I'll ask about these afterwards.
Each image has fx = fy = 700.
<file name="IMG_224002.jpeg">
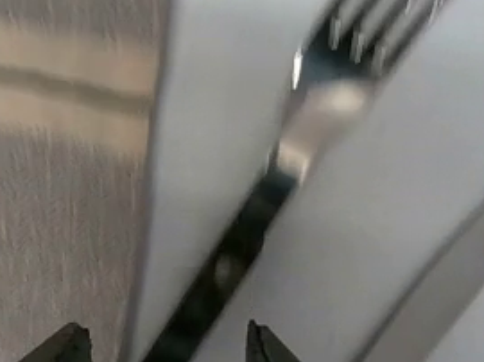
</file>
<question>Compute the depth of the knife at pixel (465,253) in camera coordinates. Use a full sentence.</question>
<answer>From the lens, the knife at pixel (465,253) is about 8.2 in away.</answer>
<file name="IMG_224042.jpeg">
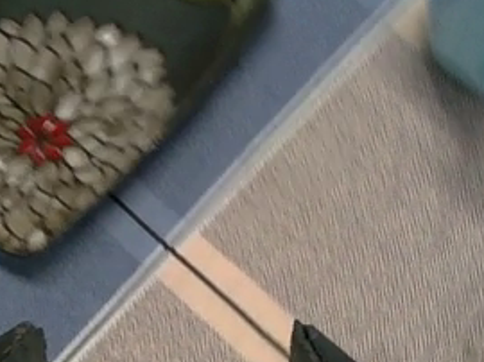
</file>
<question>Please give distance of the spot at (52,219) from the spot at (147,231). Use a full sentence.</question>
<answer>In the real scene, the spot at (52,219) and the spot at (147,231) are separated by 1.8 in, point to point.</answer>
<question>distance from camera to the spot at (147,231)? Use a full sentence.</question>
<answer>The camera sees the spot at (147,231) at a depth of 13.1 in.</answer>
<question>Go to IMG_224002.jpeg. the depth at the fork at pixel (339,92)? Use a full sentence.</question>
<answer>The camera is separated from the fork at pixel (339,92) by 7.6 in.</answer>
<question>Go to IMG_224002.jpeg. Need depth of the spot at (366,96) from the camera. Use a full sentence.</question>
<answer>By my estimate, the spot at (366,96) is 7.7 in from the camera.</answer>
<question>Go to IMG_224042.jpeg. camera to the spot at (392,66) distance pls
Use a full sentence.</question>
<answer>The estimated depth of the spot at (392,66) from the camera is 14.2 in.</answer>
